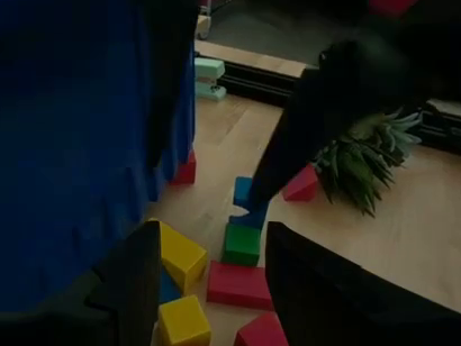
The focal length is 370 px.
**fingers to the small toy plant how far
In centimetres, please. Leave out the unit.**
31.5

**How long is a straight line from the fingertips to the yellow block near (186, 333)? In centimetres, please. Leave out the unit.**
16.0

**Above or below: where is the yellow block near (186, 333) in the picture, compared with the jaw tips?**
below

